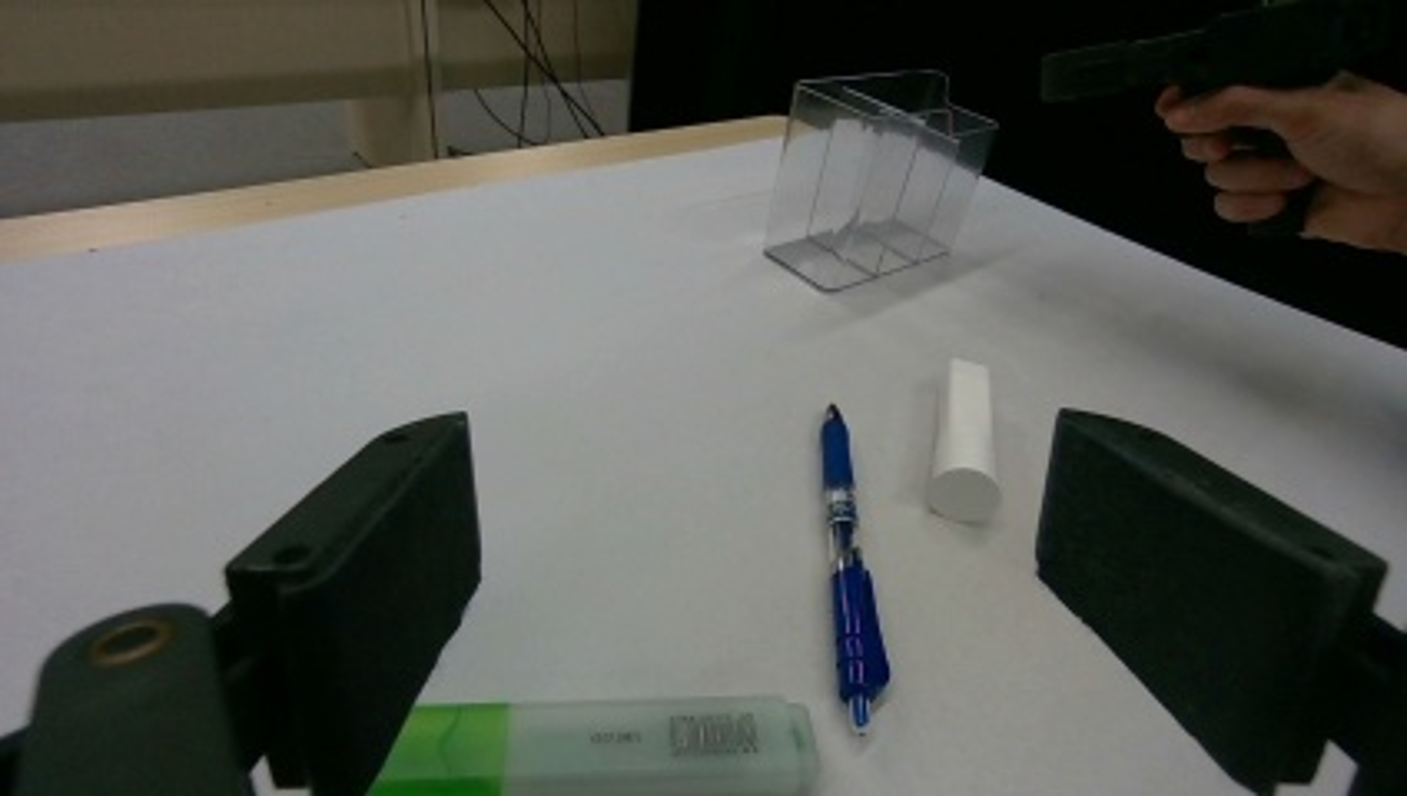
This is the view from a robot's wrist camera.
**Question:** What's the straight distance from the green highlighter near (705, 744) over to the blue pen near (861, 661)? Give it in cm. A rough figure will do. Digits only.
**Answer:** 6

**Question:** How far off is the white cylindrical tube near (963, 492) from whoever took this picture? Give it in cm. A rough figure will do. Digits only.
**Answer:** 27

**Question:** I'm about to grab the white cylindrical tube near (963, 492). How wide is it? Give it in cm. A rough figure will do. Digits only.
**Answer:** 2

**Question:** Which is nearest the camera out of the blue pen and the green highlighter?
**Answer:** green highlighter

